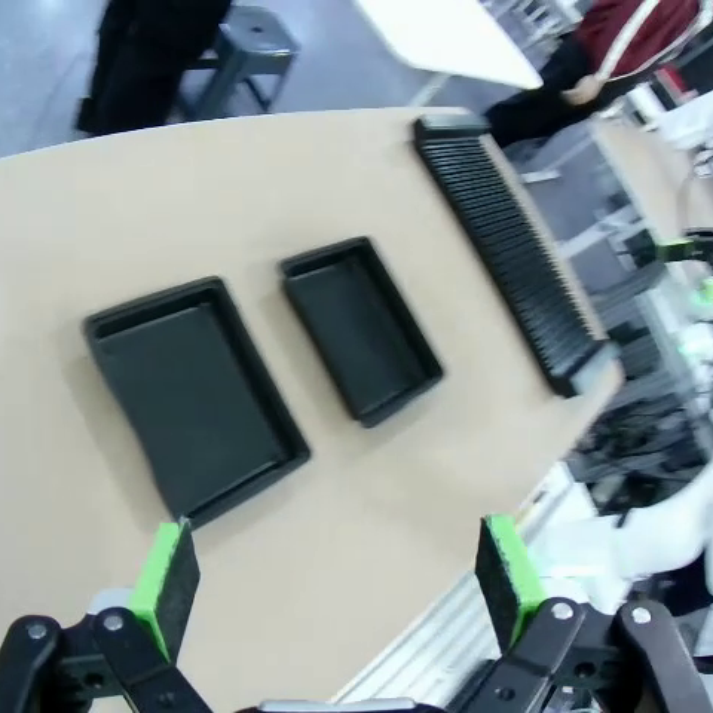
How long is the shallow black plastic tray at 378,357 in actual size (cm)? Digits only. -> 18.9
Distance of the shallow black plastic tray at 378,357 from the lens (cm)? Digits only. -> 59.1
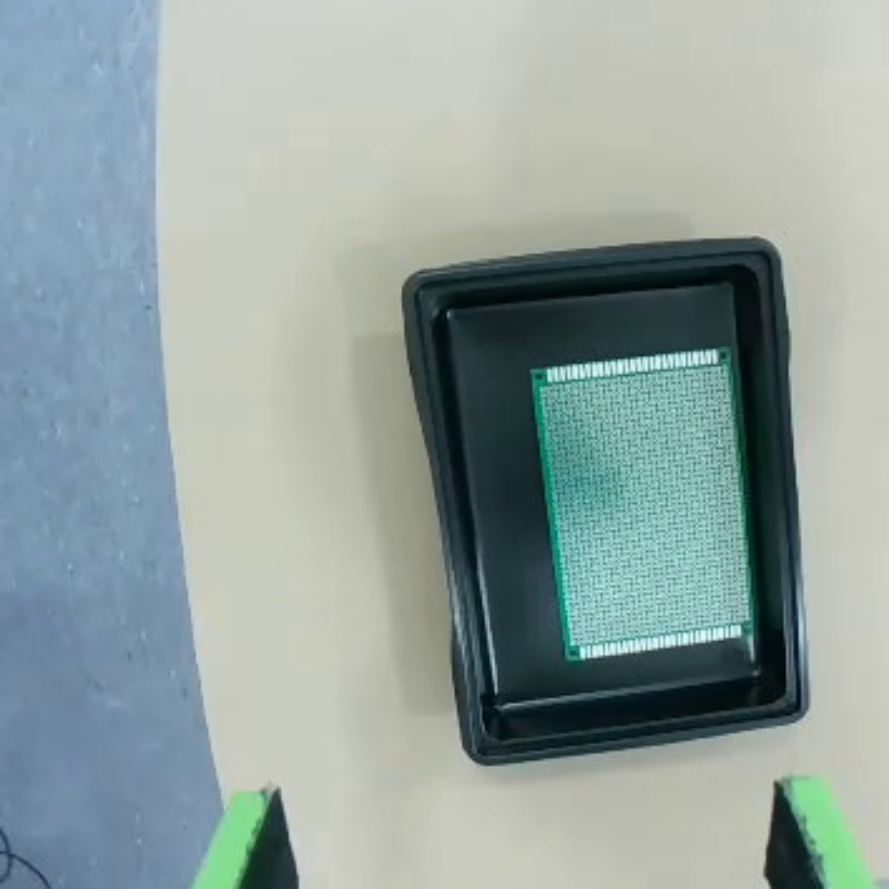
Distance of the shallow black plastic tray at 488,322 from the lens (cm)? Digits only. -> 34.3
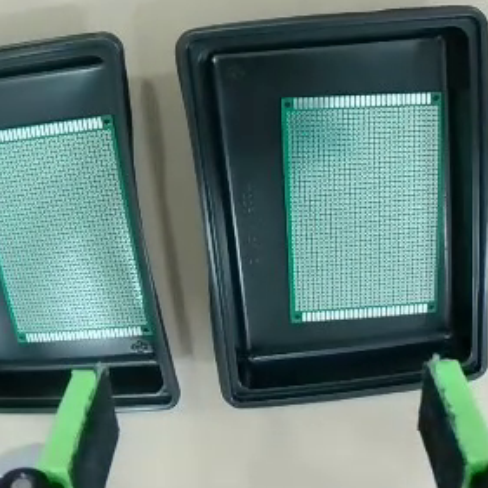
Distance of the shallow black plastic tray at 238,68 from the lens (cm)? Digits only. -> 29.5
